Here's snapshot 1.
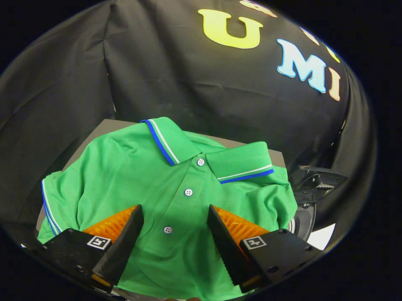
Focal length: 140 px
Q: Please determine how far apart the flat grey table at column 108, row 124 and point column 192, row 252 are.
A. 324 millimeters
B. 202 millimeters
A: A. 324 millimeters
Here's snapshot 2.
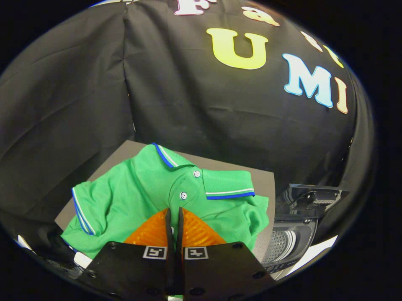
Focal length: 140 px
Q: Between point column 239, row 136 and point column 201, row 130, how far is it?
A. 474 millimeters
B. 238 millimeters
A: B. 238 millimeters
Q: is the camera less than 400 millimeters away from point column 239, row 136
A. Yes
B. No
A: B. No
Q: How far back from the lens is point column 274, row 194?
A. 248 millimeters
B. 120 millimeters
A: A. 248 millimeters
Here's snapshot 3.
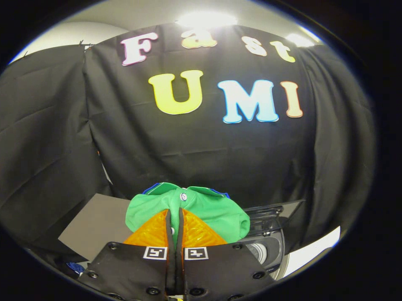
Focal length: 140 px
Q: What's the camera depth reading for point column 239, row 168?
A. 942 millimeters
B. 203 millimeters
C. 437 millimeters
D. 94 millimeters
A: A. 942 millimeters
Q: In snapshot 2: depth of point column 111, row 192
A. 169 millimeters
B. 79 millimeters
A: A. 169 millimeters
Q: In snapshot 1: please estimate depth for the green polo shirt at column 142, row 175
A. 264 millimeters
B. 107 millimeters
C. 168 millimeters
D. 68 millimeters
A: C. 168 millimeters
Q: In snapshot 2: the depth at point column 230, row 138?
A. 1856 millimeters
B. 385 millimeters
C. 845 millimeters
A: C. 845 millimeters
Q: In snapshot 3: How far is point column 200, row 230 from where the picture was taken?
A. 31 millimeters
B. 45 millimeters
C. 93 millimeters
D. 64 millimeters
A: C. 93 millimeters
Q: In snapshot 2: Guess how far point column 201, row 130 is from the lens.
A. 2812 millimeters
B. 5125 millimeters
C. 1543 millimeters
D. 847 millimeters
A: D. 847 millimeters
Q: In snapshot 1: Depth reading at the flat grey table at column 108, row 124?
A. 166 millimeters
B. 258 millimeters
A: B. 258 millimeters
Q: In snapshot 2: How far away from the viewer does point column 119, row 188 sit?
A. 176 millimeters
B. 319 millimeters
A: A. 176 millimeters
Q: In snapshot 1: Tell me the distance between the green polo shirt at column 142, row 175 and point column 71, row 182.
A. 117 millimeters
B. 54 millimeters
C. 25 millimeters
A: A. 117 millimeters
